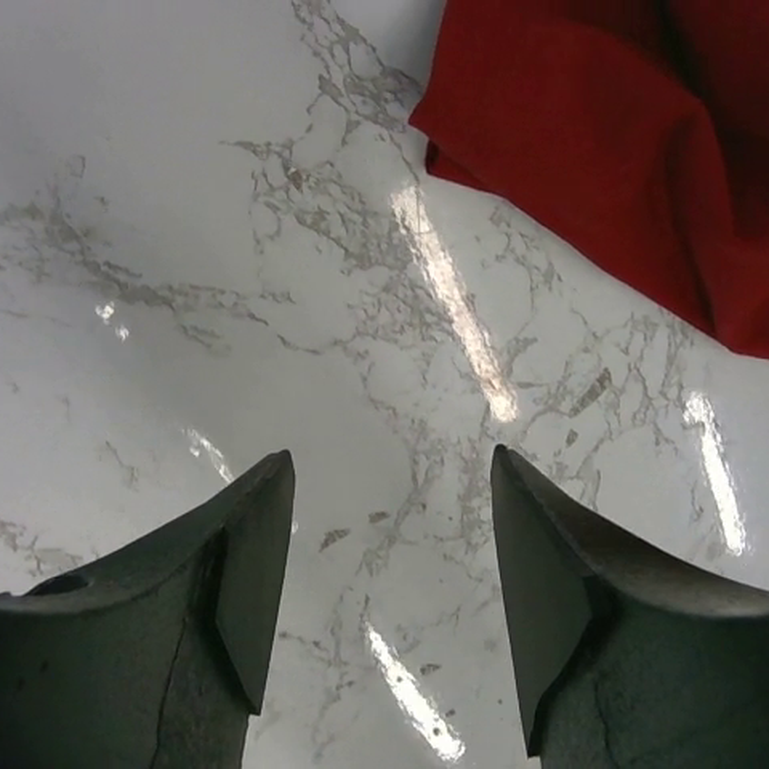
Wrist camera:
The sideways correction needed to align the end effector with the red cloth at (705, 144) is 0.10 m to the right.
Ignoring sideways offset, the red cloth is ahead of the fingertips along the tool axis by 0.11 m.
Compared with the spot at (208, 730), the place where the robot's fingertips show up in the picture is higher.
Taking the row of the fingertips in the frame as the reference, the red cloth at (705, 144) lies above it.
